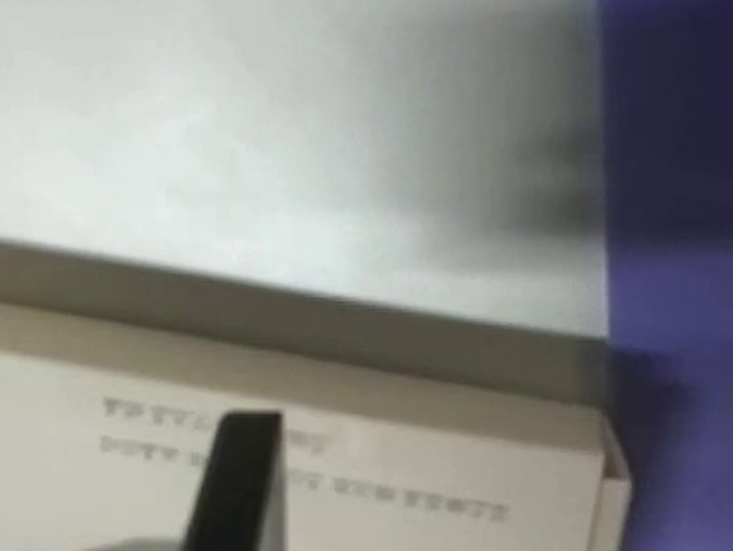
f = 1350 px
Prompt: Say the depth of the spot at (408,415). I need it in inches. Number only.
Response: 7.9

Prompt: How far away does the spot at (54,102) sit from the point where this was shot? I need it in inches. Number only.
Response: 8.7

Prompt: distance camera the spot at (724,163)
I need it in inches. Number only.
Response: 8.0

Prompt: what depth is the spot at (689,538) at
I need it in inches. Number only.
Response: 8.7

Prompt: From where this photo was taken, how far away is the spot at (309,463)? I need it in inches. Number only.
Response: 7.8

Prompt: Is distance camera to the spot at (128,26) smaller than 5.8 inches? True or false?
Response: false

Prompt: Estimate the distance from the camera to the spot at (696,365). I need it in inches. Number only.
Response: 8.4

